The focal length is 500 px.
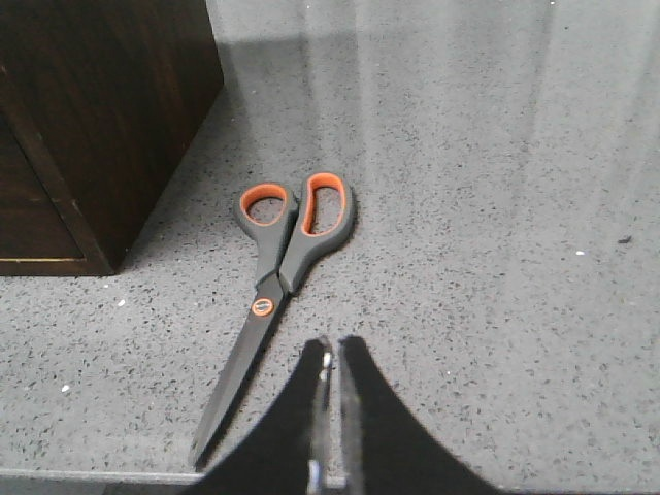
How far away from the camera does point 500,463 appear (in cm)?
20.0

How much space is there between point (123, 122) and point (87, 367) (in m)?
0.14

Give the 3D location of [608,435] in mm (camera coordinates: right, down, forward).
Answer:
(110, 80, 204)

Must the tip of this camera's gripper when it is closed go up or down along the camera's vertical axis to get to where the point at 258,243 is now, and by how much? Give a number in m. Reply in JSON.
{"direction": "up", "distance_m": 0.028}

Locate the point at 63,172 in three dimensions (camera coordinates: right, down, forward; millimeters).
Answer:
(-133, -31, 250)

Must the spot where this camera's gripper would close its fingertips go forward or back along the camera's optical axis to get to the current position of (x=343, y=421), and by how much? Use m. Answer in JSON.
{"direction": "back", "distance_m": 0.028}

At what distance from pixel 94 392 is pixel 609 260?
272 mm

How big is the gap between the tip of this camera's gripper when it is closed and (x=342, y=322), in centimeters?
14.3

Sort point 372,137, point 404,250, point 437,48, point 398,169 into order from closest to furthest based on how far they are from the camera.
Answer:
point 404,250, point 398,169, point 372,137, point 437,48

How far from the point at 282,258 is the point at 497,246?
0.405 feet

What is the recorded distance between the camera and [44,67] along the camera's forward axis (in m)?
0.24

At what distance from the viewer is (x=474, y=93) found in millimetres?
428

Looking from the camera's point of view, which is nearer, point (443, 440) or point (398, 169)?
point (443, 440)

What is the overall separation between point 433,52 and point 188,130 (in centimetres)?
25.4

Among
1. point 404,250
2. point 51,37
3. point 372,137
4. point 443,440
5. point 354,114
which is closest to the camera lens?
point 443,440

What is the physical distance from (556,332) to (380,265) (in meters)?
0.10

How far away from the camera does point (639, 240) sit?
283 millimetres

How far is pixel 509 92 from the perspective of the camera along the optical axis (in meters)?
0.42

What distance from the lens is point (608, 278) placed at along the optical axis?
10.43 inches

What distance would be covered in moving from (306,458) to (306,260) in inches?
8.51

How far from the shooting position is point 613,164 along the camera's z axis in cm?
33.7

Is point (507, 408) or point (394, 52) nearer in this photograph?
point (507, 408)

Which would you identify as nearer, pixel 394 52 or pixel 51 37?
pixel 51 37

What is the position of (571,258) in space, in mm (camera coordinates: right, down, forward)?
(130, 12, 278)

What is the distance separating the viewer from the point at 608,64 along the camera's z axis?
44.3 centimetres

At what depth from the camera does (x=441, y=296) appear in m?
0.27

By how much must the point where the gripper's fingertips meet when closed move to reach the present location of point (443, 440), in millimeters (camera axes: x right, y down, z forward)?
(45, 52, 92)
